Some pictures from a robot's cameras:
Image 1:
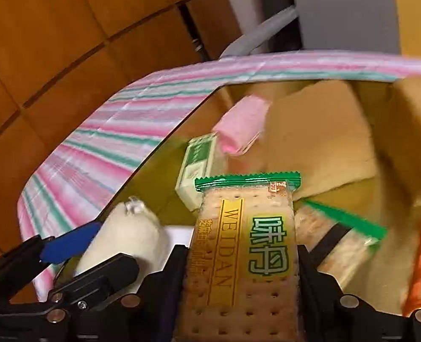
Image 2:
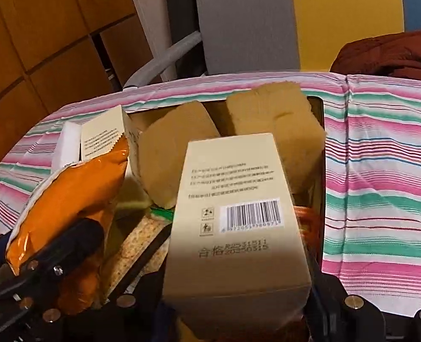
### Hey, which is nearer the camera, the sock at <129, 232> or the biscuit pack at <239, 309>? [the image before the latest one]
The biscuit pack, I think.

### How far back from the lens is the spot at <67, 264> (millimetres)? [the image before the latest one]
Close to 173 millimetres.

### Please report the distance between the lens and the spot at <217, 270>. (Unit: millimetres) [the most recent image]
It's 83 millimetres away.

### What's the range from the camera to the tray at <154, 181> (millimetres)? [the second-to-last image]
236 millimetres from the camera.

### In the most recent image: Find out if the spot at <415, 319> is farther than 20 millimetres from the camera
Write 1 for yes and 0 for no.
1

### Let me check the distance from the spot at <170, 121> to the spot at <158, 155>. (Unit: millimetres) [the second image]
The distance is about 40 millimetres.

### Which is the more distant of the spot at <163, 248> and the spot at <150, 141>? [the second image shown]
The spot at <150, 141>, it's more distant.

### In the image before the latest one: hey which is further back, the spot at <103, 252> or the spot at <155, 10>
The more distant is the spot at <155, 10>.

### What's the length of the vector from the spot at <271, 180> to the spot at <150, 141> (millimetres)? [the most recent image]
I get 145 millimetres.

